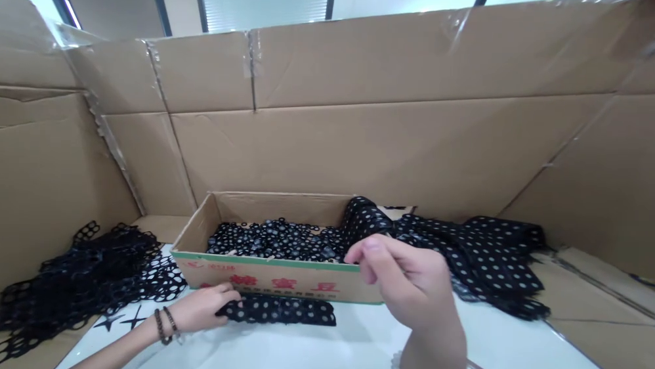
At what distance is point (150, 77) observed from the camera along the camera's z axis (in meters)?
0.406

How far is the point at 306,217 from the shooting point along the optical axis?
0.630m

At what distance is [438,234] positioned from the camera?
64.2cm

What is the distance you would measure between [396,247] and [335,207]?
433mm

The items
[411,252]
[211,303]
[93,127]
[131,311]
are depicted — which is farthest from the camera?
[93,127]

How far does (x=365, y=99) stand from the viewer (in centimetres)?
55.4

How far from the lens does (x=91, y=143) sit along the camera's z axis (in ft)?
1.218

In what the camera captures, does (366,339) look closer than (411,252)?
No

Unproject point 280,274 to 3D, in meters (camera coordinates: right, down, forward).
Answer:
(-0.076, 0.210, 0.343)

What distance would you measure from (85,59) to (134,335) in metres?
0.707

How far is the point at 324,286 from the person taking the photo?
371 millimetres

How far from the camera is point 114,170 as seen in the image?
0.449 m

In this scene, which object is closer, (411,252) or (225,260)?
(411,252)

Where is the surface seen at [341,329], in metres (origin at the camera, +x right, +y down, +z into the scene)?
(0.029, 0.345, 0.366)

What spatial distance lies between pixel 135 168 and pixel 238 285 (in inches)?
22.03

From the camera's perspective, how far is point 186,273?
1.055ft

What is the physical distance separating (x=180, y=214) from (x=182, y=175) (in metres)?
0.212

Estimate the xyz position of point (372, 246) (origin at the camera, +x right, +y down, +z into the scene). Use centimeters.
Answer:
(3.5, 6.7, 18.4)

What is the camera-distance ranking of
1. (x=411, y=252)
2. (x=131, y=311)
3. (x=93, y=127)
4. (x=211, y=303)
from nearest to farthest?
(x=411, y=252), (x=211, y=303), (x=131, y=311), (x=93, y=127)

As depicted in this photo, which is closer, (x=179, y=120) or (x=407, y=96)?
(x=179, y=120)

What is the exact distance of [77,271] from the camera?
290 millimetres

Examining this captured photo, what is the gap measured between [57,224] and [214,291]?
1.432 feet

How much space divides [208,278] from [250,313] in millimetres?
115
